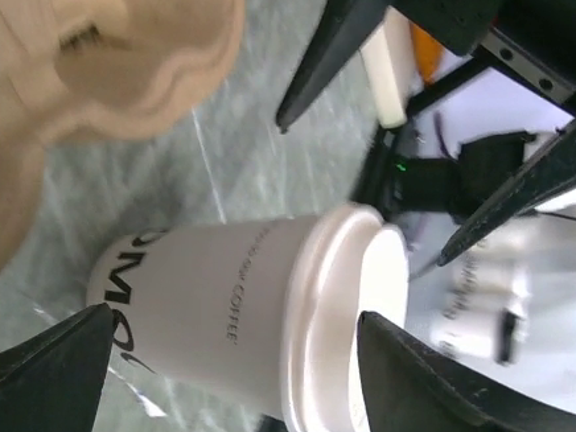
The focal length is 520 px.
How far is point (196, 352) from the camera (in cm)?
19.2
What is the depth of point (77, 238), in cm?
22.6
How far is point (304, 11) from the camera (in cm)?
38.9
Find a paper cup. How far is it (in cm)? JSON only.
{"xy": [238, 309], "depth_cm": 17.9}
